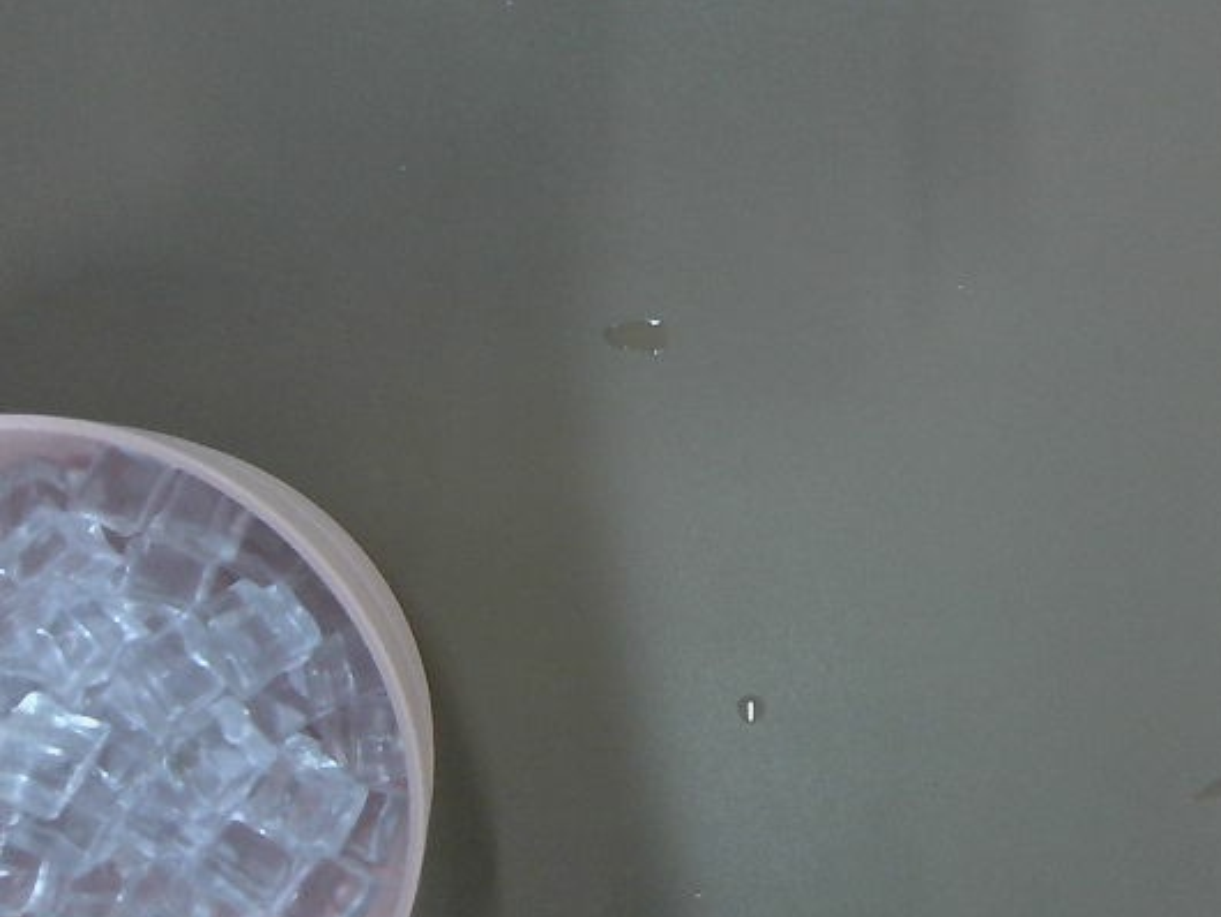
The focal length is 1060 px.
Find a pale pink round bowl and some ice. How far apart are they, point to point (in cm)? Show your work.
Pale pink round bowl: at (28, 436), depth ≈ 28.2 cm
Ice: at (49, 745), depth ≈ 30.2 cm
Difference in the image plane ≈ 8.9 cm
Depth difference = 30.2 - 28.2 = 2.0 cm
Total distance = sqrt(difference in the image plane^2 + depth difference^2) = sqrt(8.9^2 + 2.0^2) = 9.1 cm
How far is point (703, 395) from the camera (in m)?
0.366
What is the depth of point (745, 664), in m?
0.374
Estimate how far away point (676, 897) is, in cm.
38.0
